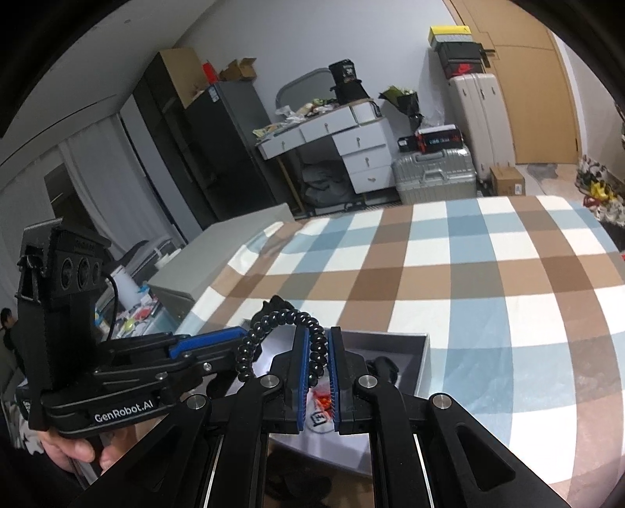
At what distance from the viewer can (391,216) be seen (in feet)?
1.43

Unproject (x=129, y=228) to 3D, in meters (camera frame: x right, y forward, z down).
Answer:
(-2.510, 2.442, -0.581)

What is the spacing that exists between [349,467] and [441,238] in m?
0.32

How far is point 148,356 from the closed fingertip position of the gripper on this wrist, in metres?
0.13

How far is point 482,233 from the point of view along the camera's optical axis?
0.946 feet

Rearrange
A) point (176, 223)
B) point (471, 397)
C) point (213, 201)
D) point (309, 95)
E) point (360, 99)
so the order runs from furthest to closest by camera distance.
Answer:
point (176, 223) > point (213, 201) > point (309, 95) > point (360, 99) > point (471, 397)

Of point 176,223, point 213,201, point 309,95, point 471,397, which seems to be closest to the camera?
point 471,397

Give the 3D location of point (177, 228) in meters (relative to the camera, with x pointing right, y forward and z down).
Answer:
(-1.921, 2.843, -0.595)

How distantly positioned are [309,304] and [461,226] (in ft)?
0.85

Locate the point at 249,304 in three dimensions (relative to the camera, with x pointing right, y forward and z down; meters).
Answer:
(-0.114, 0.384, 0.054)

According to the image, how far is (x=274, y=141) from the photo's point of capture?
5.298ft

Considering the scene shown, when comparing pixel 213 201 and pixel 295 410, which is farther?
pixel 213 201

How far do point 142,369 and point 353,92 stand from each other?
1694 millimetres

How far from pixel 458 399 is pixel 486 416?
1.18 inches

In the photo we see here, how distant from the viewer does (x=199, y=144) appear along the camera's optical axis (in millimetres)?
1833

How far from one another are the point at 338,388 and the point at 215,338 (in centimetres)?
10.8

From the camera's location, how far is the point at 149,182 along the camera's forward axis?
242.7 cm

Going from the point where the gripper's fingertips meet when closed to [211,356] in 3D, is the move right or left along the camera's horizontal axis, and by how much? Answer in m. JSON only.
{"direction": "left", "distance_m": 0.063}

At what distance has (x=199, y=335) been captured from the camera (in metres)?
0.15

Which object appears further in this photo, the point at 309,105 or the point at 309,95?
the point at 309,95

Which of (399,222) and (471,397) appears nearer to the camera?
(471,397)

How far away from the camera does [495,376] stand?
14.5cm

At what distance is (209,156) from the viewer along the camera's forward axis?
74.61 inches

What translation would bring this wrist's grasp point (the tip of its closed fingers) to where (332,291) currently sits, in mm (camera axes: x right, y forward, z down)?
(18, 199, -10)

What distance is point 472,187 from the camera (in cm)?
105.9

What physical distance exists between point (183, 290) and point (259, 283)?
0.569 ft

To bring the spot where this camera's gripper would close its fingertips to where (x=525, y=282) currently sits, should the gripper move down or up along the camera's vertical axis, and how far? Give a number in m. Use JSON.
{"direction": "up", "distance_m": 0.024}
